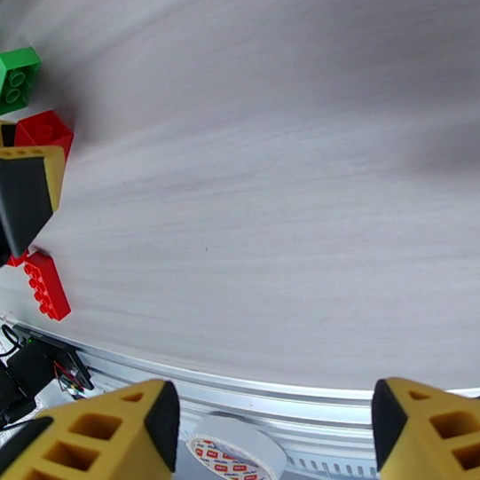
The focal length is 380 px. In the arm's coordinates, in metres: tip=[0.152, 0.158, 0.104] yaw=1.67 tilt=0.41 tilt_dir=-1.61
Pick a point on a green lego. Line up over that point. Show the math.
Green lego: at (16, 68)
Spot straight below the gripper: (367, 240)
Gap right in the picture: about -0.235 m
Gap up in the picture: about 0.097 m
Picture right, in the arm's axes = (cos(yaw), sin(yaw)) = (cos(1.67), sin(1.67)) = (-0.099, 0.995)
Picture up, in the arm's axes = (-sin(yaw), cos(yaw)) = (-0.995, -0.099)
Move = gap right * picture right + gap up * picture up = -0.235 * (-0.099, 0.995) + 0.097 * (-0.995, -0.099) = (-0.073, -0.243) m
New position = tip + move = (0.152, 0.158) + (-0.073, -0.243) = (0.079, -0.085) m
Length of the move = sqrt((-0.073)^2 + (-0.243)^2) = 0.254 m
Lined up already (within 0.02 m)? 0.254 >= 0.02, so no
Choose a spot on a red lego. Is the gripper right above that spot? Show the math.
Red lego: at (41, 269)
Spot straight below the gripper: (367, 240)
Gap right in the picture: about -0.272 m
Gap up in the picture: about -0.078 m
Picture right, in the arm's axes = (cos(yaw), sin(yaw)) = (cos(1.67), sin(1.67)) = (-0.099, 0.995)
Picture up, in the arm's axes = (-sin(yaw), cos(yaw)) = (-0.995, -0.099)
Move = gap right * picture right + gap up * picture up = -0.272 * (-0.099, 0.995) + (-0.078) * (-0.995, -0.099) = (0.105, -0.263) m
New position = tip + move = (0.152, 0.158) + (0.105, -0.263) = (0.257, -0.105) m
Length of the move = sqrt(0.105^2 + (-0.263)^2) = 0.283 m
Lined up (within 0.02 m)? 0.283 >= 0.02, so no
